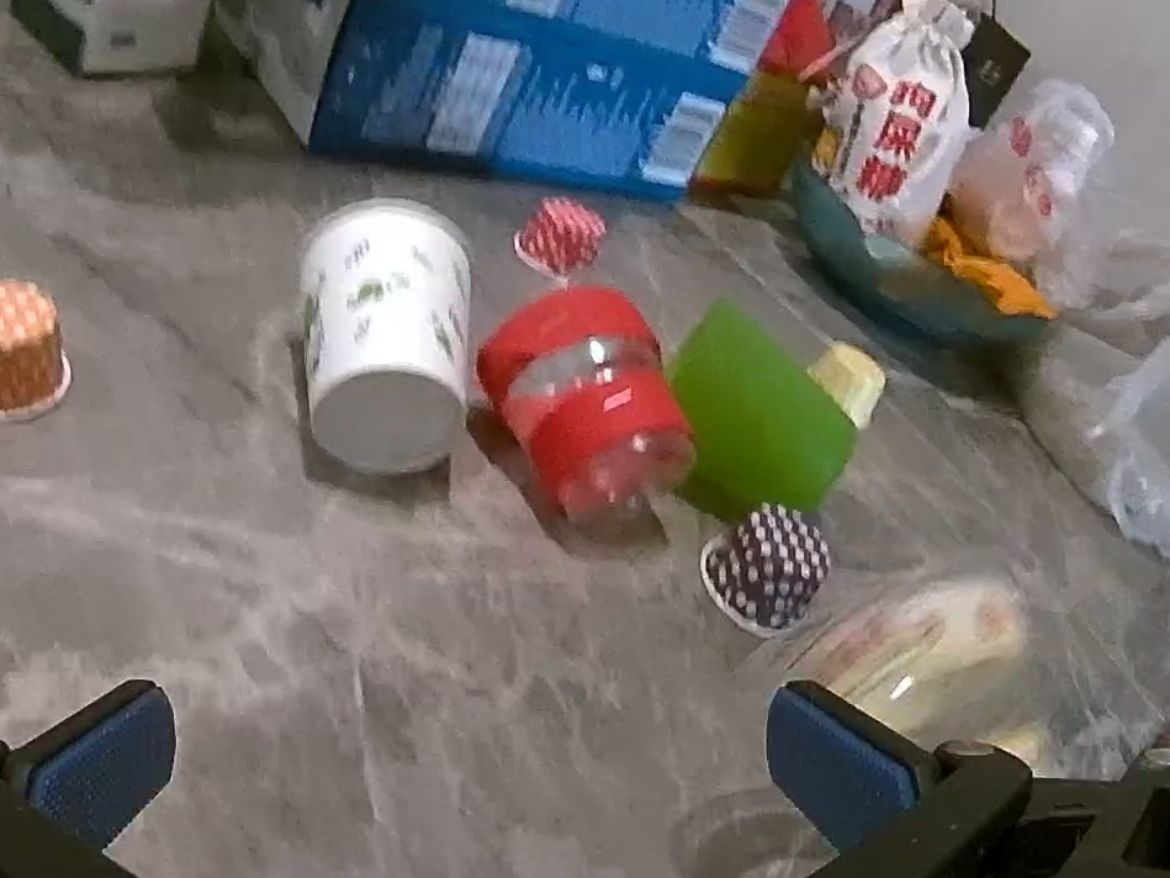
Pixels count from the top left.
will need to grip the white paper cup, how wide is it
56 millimeters.

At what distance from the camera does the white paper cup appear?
315 millimeters.

